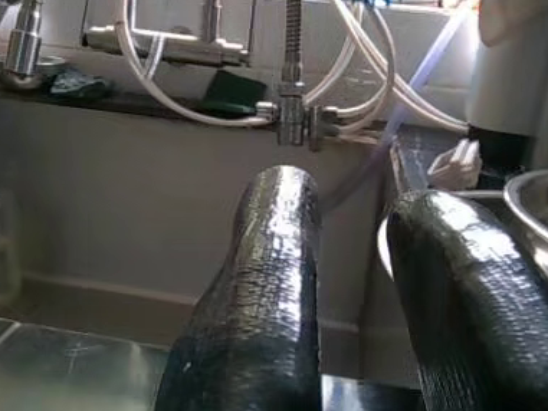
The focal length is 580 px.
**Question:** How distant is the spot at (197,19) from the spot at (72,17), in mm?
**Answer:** 151 mm

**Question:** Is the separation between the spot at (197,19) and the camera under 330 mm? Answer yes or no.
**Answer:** no

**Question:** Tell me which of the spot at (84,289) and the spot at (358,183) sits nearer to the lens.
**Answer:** the spot at (358,183)

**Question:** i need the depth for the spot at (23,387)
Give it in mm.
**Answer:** 187 mm

